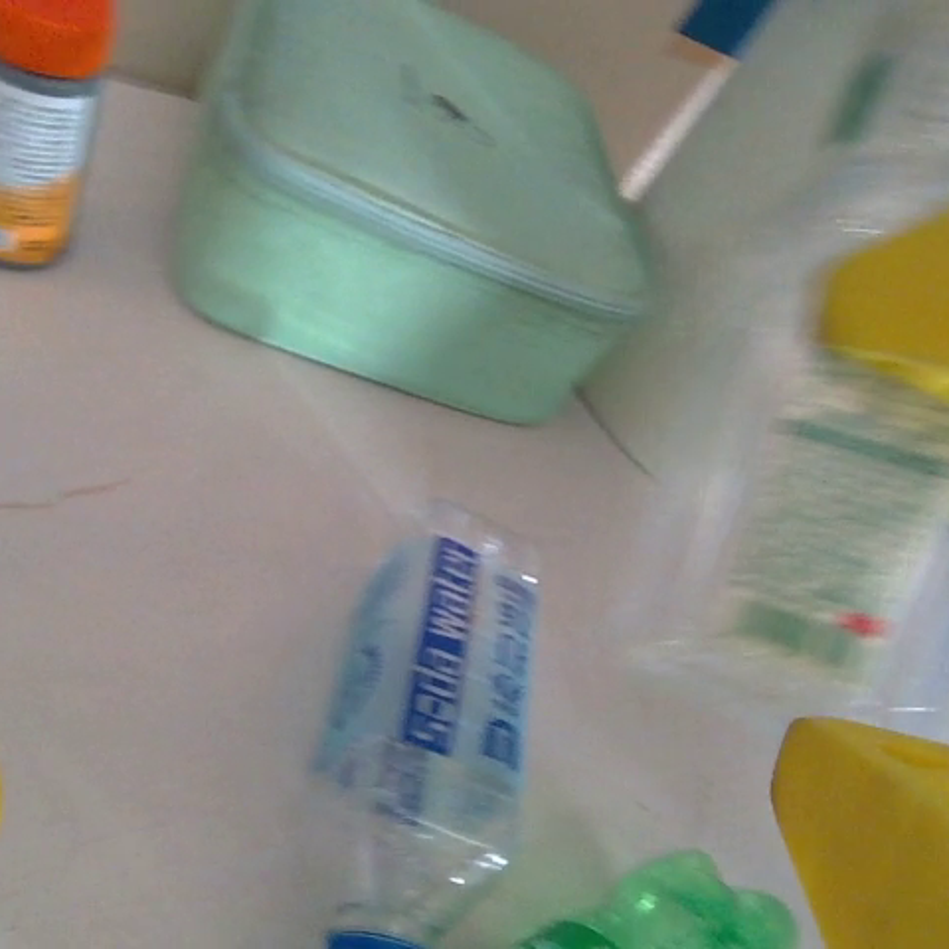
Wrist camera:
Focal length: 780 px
Query: from the fingertips, is the green bottle at (675, 904) under 10cm away
(Y/N)
Result: N.
Query: To point directly at the orange-red bottle at (34, 54), which way does the arm need to shift in the wrist camera view, upward or downward?
Result: Up.
Query: Advance the TCP 10cm along its approach direction: would it remain short of the orange-red bottle at (34, 54)? (Y/N)
Result: Y.
Query: Side offset from my fingertips to the orange-red bottle at (34, 54)?
Result: Left by 11.7cm.
